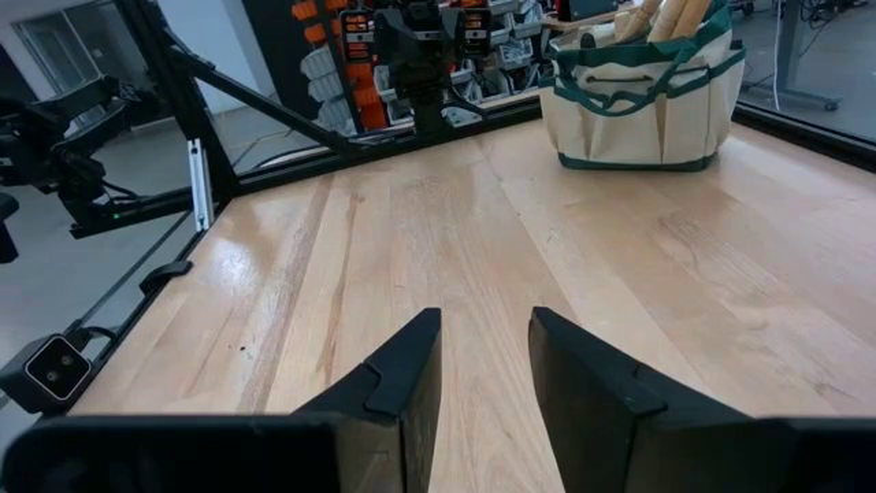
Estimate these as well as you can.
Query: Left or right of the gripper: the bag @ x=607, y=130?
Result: right
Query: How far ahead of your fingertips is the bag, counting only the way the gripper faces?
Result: approx. 35.2 cm
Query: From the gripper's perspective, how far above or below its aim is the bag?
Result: 1.2 cm up
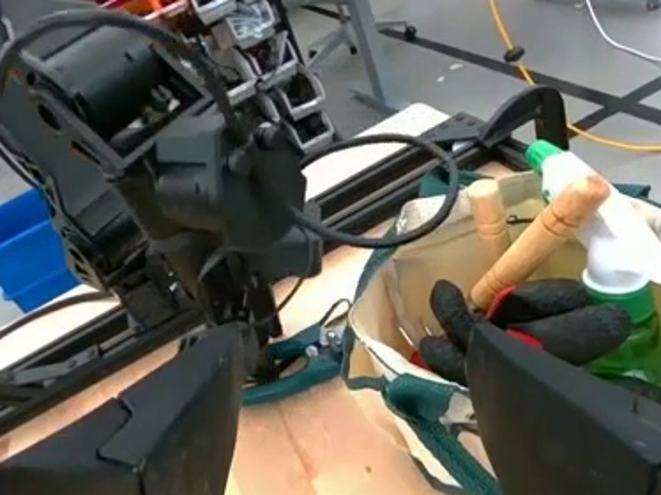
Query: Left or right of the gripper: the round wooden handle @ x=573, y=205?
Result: right
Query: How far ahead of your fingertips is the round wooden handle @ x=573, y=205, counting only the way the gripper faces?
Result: approx. 12.9 cm
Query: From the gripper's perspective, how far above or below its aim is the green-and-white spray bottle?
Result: 9.0 cm down
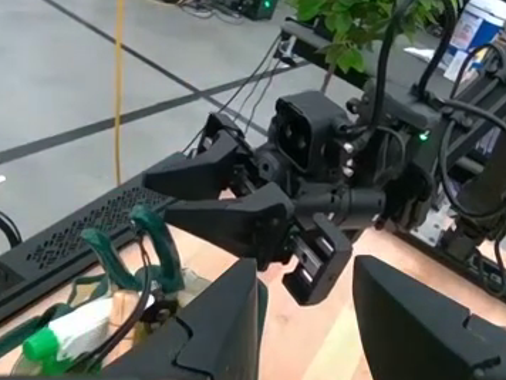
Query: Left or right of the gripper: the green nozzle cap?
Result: left
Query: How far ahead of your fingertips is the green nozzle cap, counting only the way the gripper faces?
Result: approx. 11.1 cm
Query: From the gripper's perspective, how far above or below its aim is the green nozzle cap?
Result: 11.0 cm down
